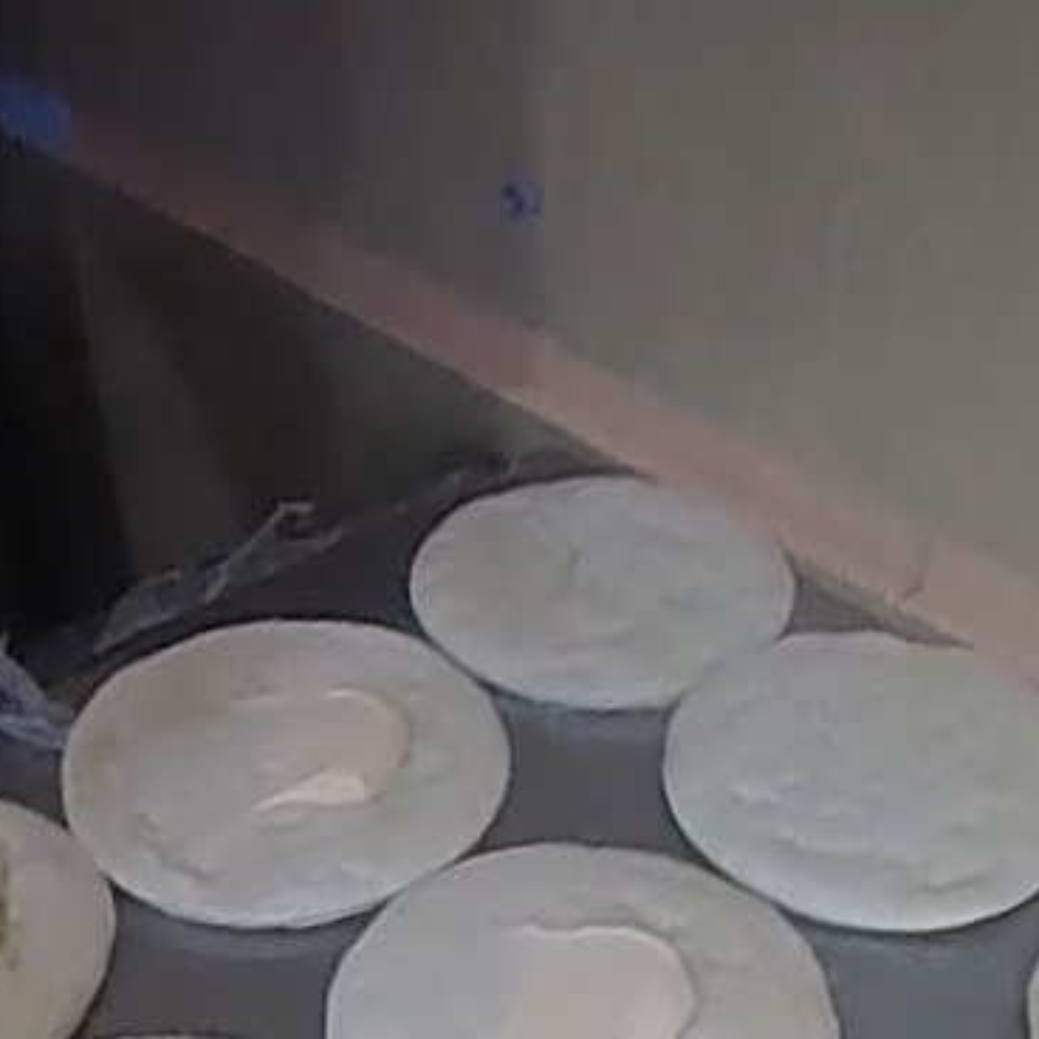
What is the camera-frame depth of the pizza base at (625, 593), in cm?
100.5
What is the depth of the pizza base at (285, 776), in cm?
88.0
